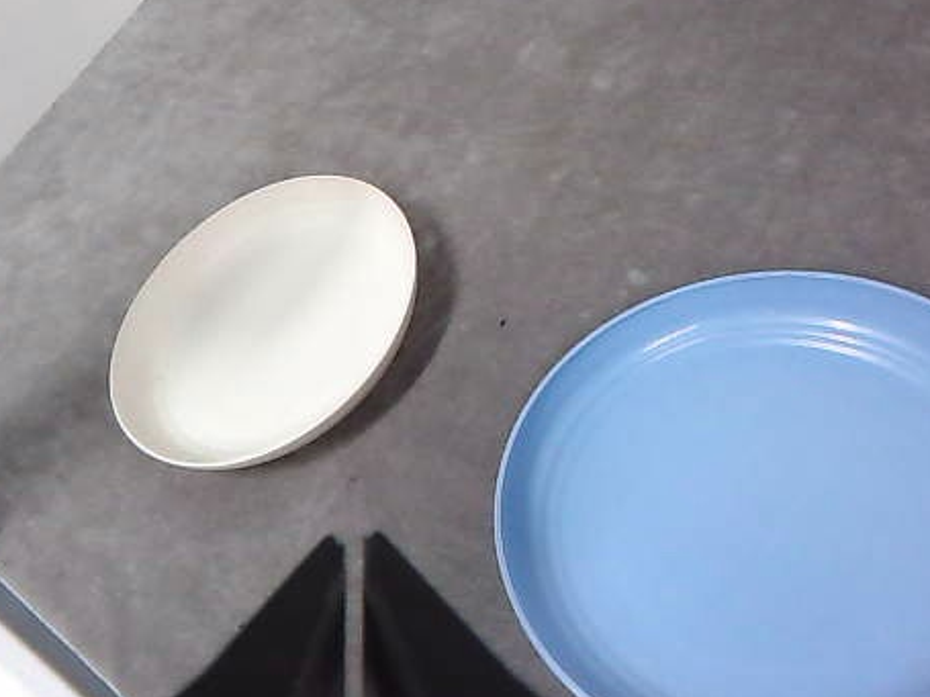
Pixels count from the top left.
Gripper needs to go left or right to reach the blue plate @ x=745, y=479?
right

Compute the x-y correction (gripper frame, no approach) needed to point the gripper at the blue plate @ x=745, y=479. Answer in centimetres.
right by 15.4 cm / down by 10.8 cm

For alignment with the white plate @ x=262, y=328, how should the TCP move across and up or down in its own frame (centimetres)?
left by 5.1 cm / down by 11.5 cm

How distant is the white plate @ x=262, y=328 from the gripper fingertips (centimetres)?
approx. 42.4 cm

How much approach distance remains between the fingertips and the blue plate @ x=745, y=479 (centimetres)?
approx. 21.4 cm

